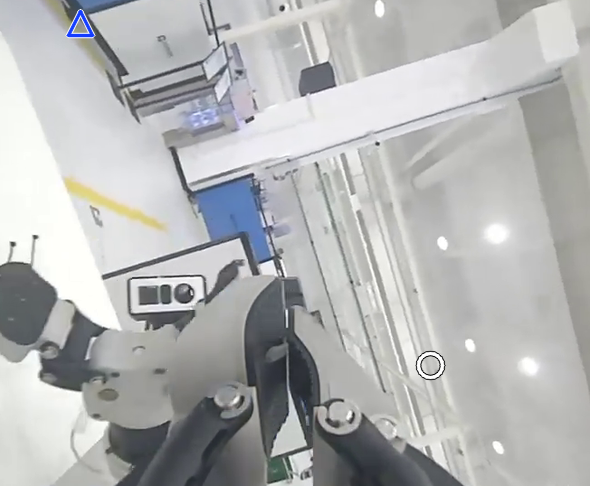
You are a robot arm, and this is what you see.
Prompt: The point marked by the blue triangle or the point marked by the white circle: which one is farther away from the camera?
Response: The point marked by the white circle.

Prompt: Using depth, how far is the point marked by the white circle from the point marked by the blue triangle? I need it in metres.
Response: Approximately 4.85 m.

